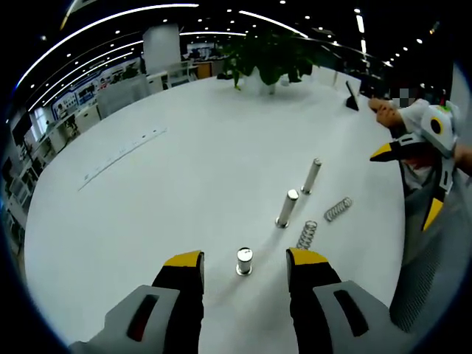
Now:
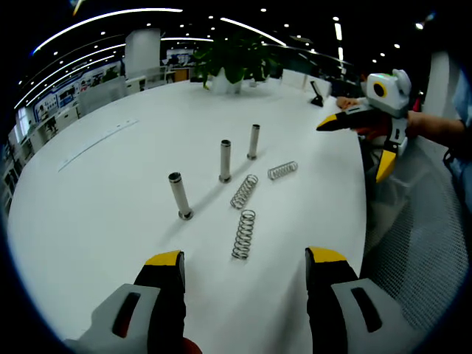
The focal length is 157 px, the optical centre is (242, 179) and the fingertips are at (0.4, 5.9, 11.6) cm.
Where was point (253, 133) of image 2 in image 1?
[313, 170]
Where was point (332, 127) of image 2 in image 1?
[385, 158]
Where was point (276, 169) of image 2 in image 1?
[332, 208]
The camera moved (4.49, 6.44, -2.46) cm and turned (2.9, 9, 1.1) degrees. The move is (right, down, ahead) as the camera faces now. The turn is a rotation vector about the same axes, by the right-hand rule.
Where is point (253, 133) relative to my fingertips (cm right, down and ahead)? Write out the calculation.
Same point in image 1: (313, 170)
Lens distortion: small
With the camera's turn undone = (313, 170) rotated by (-2.9, -9, -1.1) degrees = (285, 177)
Disparity in y = 177 - 133 = 44 px
Pixels from centre = 177 - 179 = -2 px
Depth = (focal length × move down - pixels from centre × move ahead) / disparity = (157 × 6.44 - (-2) × (-2.46)) / 44 = (1011.08 - 4.92) / 44 = 1006.16 / 44 = 22.9 cm
Right of the camera ≈ 1.6 cm
Down from the camera ≈ -7.0 cm
From the fingertips = (right, down, depth) - fingertips = (1.6, -7.0, 22.9) - (0.4, 5.9, 11.6) = (1.2, -12.9, 11.3) cm
Would the fingertips close on that exact spot? no
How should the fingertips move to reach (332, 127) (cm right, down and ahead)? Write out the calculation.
Same point in image 1: (385, 158)
Lens distortion: large, but it mostly cancels out here
With the camera's turn undone = (385, 158) rotated by (-2.9, -9, -1.1) degrees = (344, 166)
Disparity in y = 166 - 127 = 39 px
Pixels from centre = 166 - 179 = -13 px
Depth = (focal length × move down - pixels from centre × move ahead) / disparity = (157 × 6.44 - (-13) × (-2.46)) / 39 = (1011.08 - 31.98) / 39 = 979.1 / 39 = 25.1 cm
Right of the camera ≈ 17.0 cm
Down from the camera ≈ -9.7 cm
From the fingertips = (right, down, depth) - fingertips = (17.0, -9.7, 25.1) - (0.4, 5.9, 11.6) = (16.6, -15.6, 13.5) cm
Would the fingertips close on that exact spot? no
